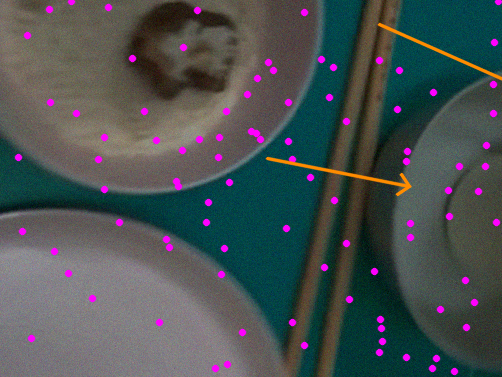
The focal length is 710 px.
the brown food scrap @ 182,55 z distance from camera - 243 mm
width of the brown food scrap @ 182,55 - 37 mm
